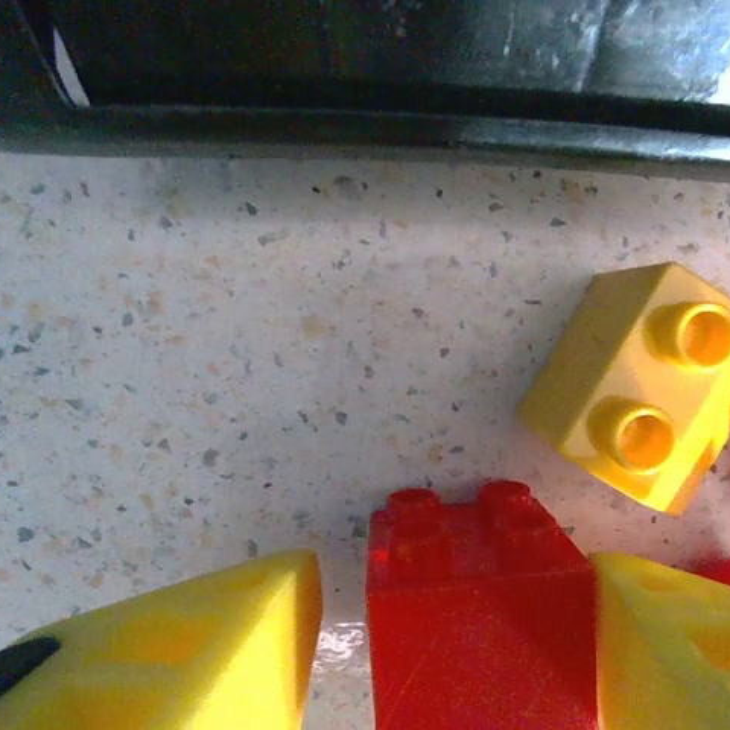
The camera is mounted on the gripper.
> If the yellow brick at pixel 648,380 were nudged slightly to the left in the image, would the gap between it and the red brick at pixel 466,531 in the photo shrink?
yes
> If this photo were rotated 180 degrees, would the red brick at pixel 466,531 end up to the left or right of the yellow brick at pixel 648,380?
right
